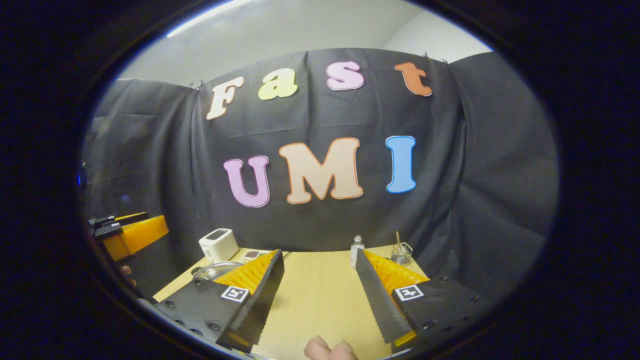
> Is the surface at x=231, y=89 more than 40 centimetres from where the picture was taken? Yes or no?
yes
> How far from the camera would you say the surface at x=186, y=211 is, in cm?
The distance from the camera to the surface at x=186, y=211 is 78.2 centimetres.
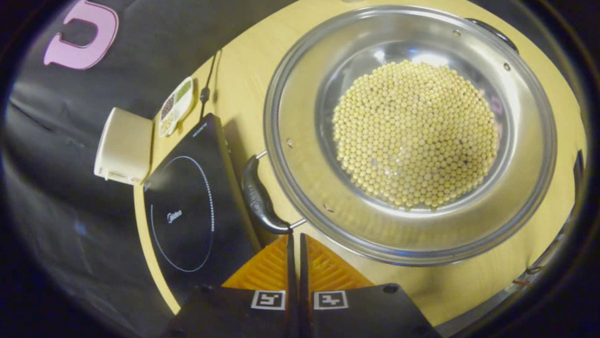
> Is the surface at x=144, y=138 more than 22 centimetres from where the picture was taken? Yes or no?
yes
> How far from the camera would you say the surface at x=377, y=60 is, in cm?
The distance from the camera to the surface at x=377, y=60 is 19.2 centimetres.
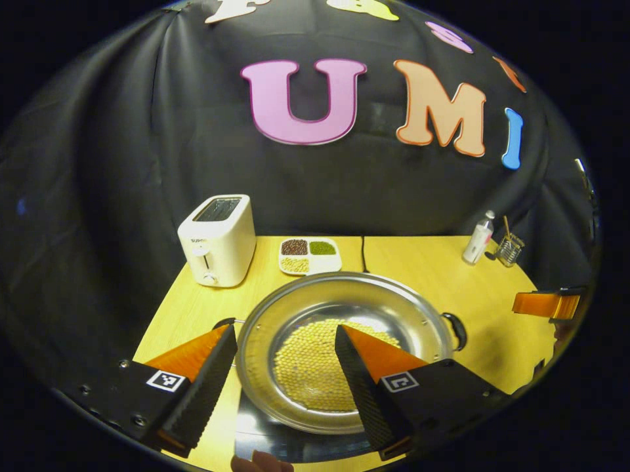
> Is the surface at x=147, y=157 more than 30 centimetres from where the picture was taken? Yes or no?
yes
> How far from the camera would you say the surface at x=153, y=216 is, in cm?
The distance from the camera to the surface at x=153, y=216 is 48.6 centimetres.
